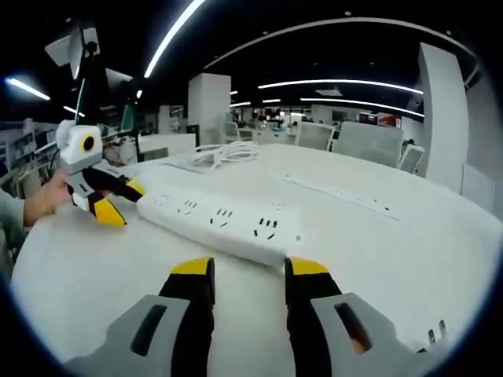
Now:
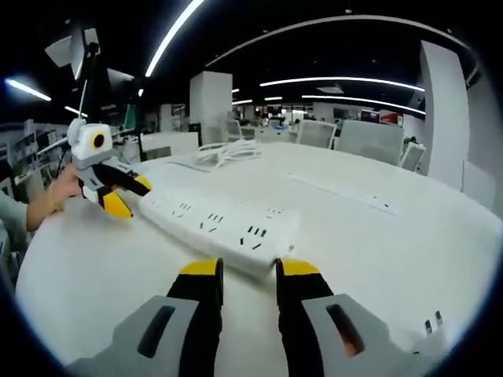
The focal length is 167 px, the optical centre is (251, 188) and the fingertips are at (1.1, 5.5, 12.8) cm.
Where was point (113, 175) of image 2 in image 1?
[104, 180]
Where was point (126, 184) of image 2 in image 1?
[118, 189]
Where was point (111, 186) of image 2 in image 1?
[102, 192]
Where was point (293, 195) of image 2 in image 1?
[291, 197]
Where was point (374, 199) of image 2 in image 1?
[374, 203]
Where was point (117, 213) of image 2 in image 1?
[109, 220]
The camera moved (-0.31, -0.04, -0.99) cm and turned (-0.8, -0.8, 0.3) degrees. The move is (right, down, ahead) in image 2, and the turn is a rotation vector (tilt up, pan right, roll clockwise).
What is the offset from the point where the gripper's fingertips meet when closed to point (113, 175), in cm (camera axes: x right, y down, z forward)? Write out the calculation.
Same point in image 1: (104, 180)
Lens distortion: too large to triangulate
Depth ≈ 18.9 cm
Right of the camera ≈ -20.9 cm
Down from the camera ≈ -1.9 cm
Offset = (right, down, depth) − fingertips = (-20.9, -1.9, 18.9) − (1.1, 5.5, 12.8) = (-22.0, -7.4, 6.1) cm
Between the fingers? no
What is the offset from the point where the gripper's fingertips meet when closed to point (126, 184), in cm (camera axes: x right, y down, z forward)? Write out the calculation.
Same point in image 1: (118, 189)
Lens distortion: too large to triangulate
Depth ≈ 20.6 cm
Right of the camera ≈ -19.2 cm
Down from the camera ≈ -0.6 cm
Offset = (right, down, depth) − fingertips = (-19.2, -0.6, 20.6) − (1.1, 5.5, 12.8) = (-20.3, -6.1, 7.8) cm
Between the fingers? no
